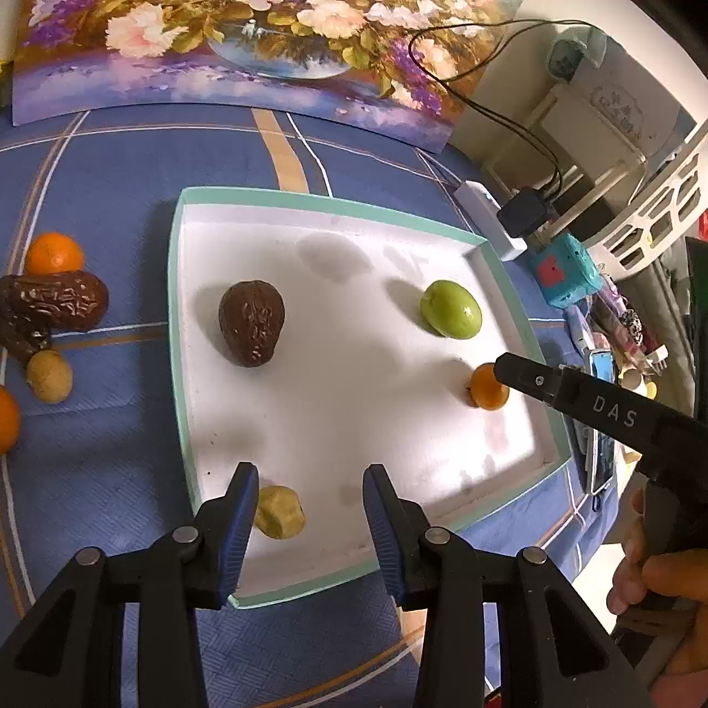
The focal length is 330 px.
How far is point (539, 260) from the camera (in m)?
0.344
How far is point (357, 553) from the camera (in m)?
0.159
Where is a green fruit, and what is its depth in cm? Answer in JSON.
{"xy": [448, 305], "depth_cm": 20.7}
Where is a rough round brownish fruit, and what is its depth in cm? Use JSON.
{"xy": [251, 305], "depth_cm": 15.5}
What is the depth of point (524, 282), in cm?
33.4
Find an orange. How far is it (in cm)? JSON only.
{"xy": [55, 251], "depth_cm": 12.6}
